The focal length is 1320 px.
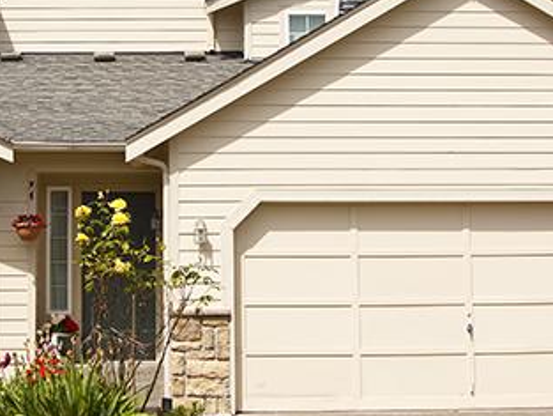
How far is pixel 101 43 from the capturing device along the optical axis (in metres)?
18.8

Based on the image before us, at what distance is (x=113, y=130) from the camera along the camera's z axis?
51.9 feet

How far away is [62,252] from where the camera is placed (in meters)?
16.9

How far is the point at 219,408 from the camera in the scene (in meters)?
14.1

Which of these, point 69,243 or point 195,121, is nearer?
point 195,121

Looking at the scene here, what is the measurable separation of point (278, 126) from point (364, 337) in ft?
8.08

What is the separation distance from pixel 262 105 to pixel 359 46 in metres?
1.26

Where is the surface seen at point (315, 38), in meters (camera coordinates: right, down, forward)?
(0.42, -1.83, 14.18)

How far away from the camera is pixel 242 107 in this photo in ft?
47.0

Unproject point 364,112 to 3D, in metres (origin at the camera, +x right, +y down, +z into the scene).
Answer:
(0.96, -1.05, 14.50)

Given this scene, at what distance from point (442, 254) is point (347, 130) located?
5.65ft

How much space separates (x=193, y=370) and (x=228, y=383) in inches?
15.6

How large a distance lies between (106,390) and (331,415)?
2.97 meters

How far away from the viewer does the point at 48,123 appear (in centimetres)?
1598

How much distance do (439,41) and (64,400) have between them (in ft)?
19.1

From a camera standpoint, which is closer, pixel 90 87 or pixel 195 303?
pixel 195 303

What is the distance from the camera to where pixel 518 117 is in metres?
14.8

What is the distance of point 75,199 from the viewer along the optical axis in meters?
16.9

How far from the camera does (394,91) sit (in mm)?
14546

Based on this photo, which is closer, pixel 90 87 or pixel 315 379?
pixel 315 379

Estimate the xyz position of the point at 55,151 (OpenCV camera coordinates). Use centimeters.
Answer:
(-263, -67, 1557)
